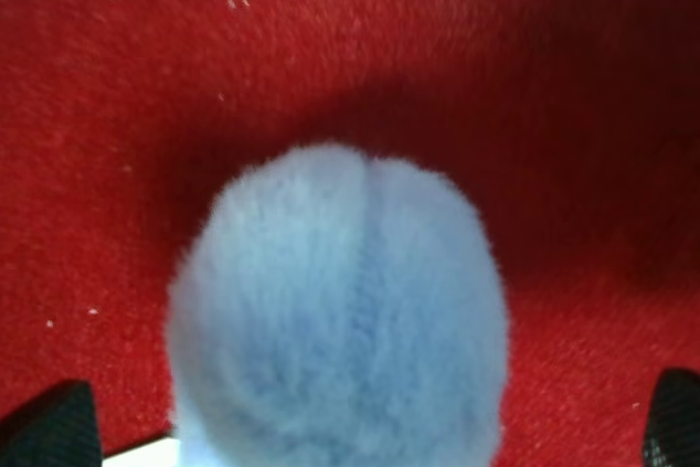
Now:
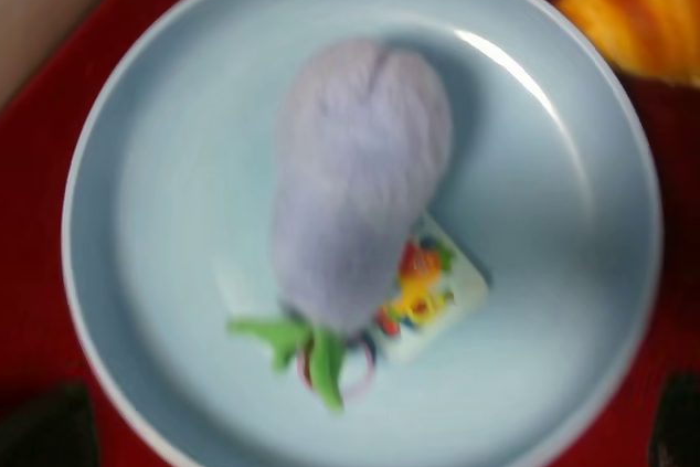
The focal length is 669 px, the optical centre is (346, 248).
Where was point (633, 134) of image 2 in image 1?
out of view
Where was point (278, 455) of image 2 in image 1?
out of view
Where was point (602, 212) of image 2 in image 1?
out of view
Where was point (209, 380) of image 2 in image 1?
out of view
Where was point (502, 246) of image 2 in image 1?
out of view
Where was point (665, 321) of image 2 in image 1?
out of view
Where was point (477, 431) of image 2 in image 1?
out of view
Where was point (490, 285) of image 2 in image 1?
out of view
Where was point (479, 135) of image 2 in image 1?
out of view
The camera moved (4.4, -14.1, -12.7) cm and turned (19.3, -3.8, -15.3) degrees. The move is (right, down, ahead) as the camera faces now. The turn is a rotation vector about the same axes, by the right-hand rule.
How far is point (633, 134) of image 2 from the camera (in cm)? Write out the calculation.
Match in image 1: out of view, so can't triangulate
Depth by eye ~ 24.7 cm
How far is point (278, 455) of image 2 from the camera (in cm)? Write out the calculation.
Match in image 1: out of view, so can't triangulate
Depth by eye ~ 26.3 cm
